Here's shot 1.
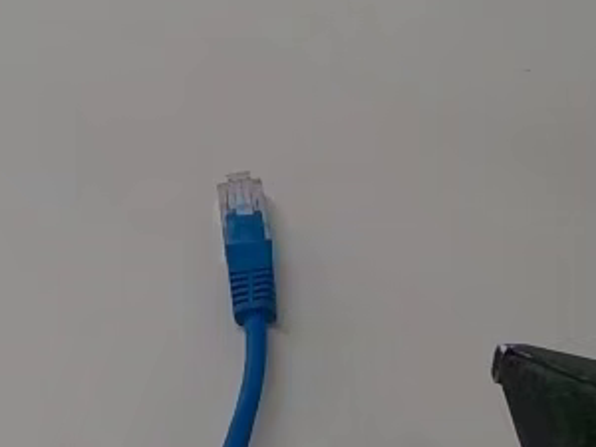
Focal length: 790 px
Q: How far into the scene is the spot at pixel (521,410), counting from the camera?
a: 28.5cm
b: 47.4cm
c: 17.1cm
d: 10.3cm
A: d
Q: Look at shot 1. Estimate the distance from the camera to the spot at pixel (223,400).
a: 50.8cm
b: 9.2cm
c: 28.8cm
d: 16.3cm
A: d
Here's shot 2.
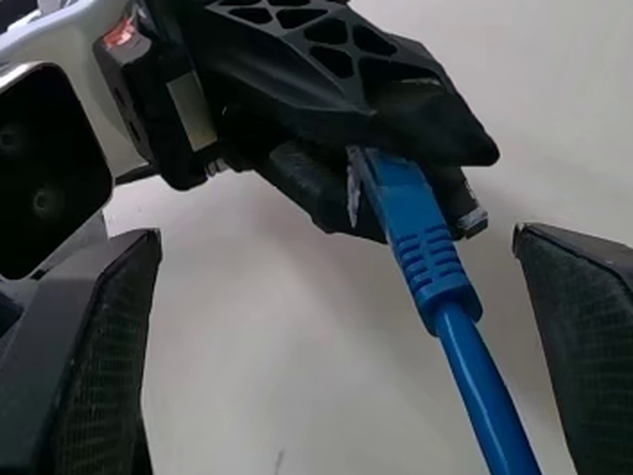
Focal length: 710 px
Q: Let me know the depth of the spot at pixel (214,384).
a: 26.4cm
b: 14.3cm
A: a
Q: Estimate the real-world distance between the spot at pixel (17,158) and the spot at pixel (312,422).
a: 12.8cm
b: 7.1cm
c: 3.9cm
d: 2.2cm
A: a
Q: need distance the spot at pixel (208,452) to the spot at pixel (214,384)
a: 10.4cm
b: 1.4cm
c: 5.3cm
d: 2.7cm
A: d
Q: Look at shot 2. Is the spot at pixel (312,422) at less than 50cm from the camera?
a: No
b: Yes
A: b
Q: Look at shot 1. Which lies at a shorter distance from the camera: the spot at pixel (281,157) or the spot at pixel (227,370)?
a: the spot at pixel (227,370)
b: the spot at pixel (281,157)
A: a
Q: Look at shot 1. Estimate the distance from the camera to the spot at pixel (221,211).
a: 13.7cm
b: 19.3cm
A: b
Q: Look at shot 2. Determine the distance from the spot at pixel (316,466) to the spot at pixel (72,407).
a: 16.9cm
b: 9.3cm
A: a
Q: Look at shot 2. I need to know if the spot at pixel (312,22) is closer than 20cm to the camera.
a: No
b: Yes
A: b
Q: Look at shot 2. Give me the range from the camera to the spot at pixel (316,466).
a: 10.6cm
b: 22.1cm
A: b
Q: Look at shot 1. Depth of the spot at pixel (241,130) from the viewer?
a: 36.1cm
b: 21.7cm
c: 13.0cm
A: b
